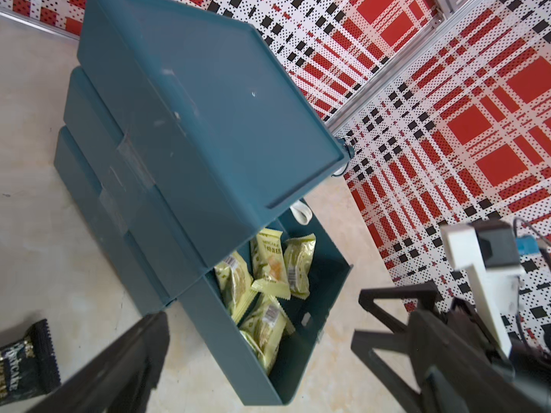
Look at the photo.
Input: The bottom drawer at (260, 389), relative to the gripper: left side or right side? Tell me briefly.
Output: Should be left.
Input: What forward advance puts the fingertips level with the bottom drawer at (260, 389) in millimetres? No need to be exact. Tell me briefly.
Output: That'd be 55 millimeters.
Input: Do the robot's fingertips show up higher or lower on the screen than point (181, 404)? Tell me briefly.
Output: In the image, the robot's fingertips appear higher than point (181, 404).
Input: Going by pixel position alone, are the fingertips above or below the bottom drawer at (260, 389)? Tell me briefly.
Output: The fingertips appear above the bottom drawer at (260, 389) in the image.
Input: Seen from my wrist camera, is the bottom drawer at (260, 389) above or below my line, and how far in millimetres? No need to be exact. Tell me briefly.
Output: Approximately 152 millimeters down.
